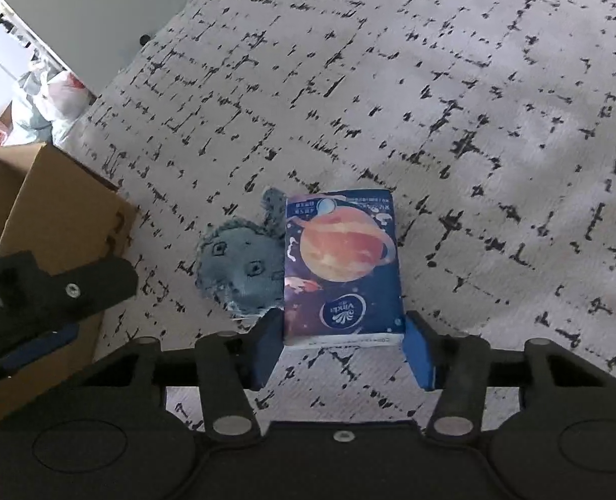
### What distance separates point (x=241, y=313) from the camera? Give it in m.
0.175 m

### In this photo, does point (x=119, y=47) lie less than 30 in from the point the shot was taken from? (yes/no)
no

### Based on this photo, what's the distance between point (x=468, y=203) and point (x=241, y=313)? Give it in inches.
4.8 in

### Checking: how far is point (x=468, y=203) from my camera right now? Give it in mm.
172 mm

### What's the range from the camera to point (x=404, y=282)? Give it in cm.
16.9 cm

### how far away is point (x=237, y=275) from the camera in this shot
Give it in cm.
18.3 cm

